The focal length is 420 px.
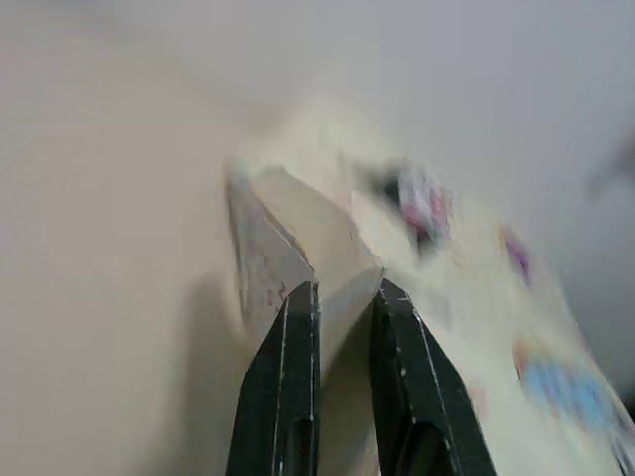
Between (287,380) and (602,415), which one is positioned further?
(602,415)

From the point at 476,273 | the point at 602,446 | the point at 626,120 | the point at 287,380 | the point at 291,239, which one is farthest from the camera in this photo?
the point at 626,120

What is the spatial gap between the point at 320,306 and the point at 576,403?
434 mm

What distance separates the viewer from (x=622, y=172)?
83.9 centimetres

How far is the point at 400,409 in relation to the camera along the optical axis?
0.229 feet

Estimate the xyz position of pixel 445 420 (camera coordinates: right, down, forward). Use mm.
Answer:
(20, 29, 66)

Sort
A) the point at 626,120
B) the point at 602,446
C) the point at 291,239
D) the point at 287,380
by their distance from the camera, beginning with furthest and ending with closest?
the point at 626,120 → the point at 602,446 → the point at 291,239 → the point at 287,380

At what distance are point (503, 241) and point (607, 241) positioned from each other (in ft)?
1.29

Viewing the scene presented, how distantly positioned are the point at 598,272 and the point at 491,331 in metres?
0.67

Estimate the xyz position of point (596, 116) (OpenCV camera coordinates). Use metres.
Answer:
(0.535, -0.234, 0.811)

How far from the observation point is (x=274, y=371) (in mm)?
72

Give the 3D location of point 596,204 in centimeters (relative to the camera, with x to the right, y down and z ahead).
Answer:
(57.0, -6.8, 86.5)

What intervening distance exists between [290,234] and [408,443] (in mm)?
76

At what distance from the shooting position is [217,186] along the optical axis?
414 millimetres

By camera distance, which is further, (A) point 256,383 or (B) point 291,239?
(B) point 291,239

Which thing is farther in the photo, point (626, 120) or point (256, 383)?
point (626, 120)

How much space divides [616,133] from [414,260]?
2.137 feet

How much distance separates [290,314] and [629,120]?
0.97 meters

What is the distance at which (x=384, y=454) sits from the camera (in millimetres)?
76

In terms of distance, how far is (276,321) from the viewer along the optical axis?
0.08 m

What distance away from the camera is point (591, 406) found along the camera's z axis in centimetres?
42.3

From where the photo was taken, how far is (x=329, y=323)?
9.0 centimetres

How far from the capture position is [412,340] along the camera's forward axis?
0.259 feet
